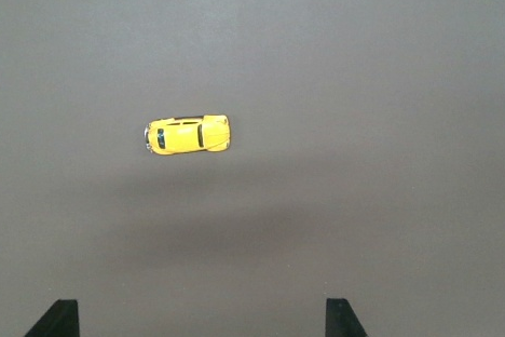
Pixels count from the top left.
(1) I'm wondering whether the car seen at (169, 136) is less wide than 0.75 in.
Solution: no
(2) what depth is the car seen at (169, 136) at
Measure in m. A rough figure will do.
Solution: 0.53 m, roughly.
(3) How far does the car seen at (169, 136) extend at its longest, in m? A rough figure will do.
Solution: My estimate is 0.11 m.
